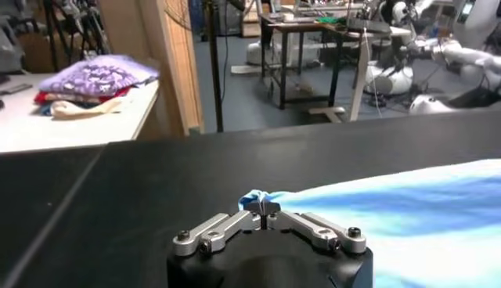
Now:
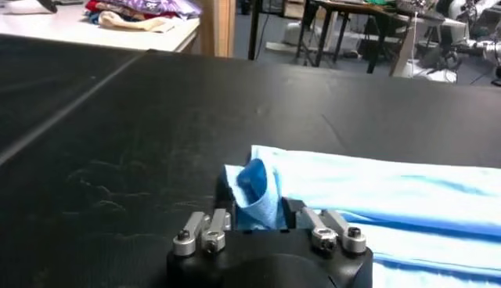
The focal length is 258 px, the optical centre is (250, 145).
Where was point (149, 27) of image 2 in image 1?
[106, 109]
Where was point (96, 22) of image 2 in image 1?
[49, 113]
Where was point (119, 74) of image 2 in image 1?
[79, 190]
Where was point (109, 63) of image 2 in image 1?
[67, 173]
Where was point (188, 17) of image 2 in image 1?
[146, 83]
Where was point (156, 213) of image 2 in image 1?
out of view
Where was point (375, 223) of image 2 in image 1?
out of view
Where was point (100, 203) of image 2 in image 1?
out of view
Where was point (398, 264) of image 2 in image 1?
out of view
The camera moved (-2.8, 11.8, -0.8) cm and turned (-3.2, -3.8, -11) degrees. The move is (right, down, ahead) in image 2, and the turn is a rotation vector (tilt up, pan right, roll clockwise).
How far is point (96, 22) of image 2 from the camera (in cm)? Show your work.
Match in image 1: (49, 113)
Lens distortion: small
Without the rotation = (49, 113) rotated by (3.2, 3.8, 11) degrees = (83, 65)
Shift in y = 65 − 22 = 43 px
Pixels from centre = 65 − 145 = -80 px
Depth = (focal length × move down − pixels from centre × move ahead) ÷ shift = (258 × 11.8 − (-80) × (-0.8)) ÷ 43 = (3044.4 − 64) ÷ 43 = 2980.4 ÷ 43 = 69.3 cm
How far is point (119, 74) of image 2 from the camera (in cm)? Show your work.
Match in image 1: (79, 190)
Lens distortion: small
Without the rotation = (79, 190) rotated by (3.2, 3.8, 11) degrees = (99, 144)
Shift in y = 144 − 74 = 70 px
Pixels from centre = 144 − 145 = -1 px
Depth = (focal length × move down − pixels from centre × move ahead) ÷ shift = (258 × 11.8 − (-1) × (-0.8)) ÷ 70 = (3044.4 − 0.8) ÷ 70 = 3043.6 ÷ 70 = 43.5 cm
